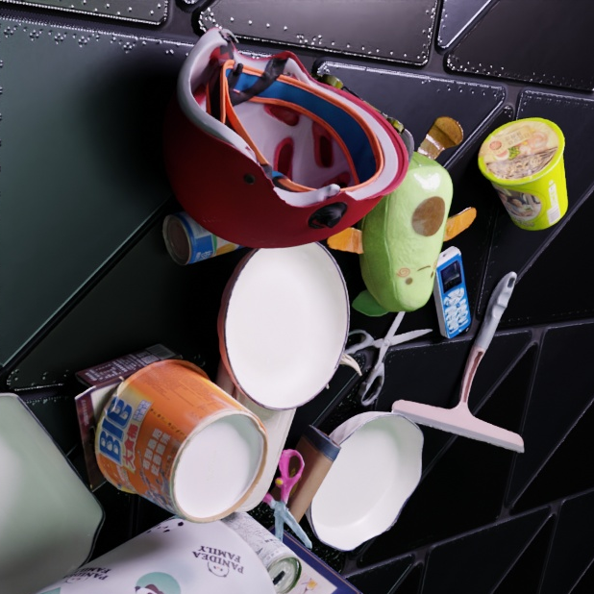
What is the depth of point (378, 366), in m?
1.161
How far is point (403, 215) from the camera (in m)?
1.013
